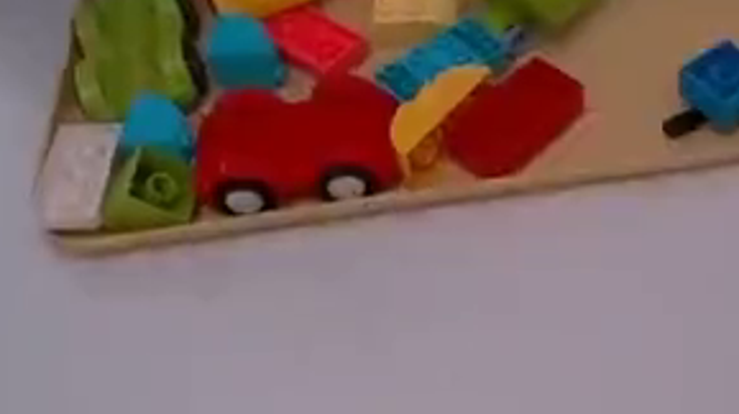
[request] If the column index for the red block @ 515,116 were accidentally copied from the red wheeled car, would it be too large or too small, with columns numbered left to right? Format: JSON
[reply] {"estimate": "too small"}
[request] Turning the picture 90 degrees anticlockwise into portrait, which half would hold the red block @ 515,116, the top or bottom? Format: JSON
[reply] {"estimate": "top"}
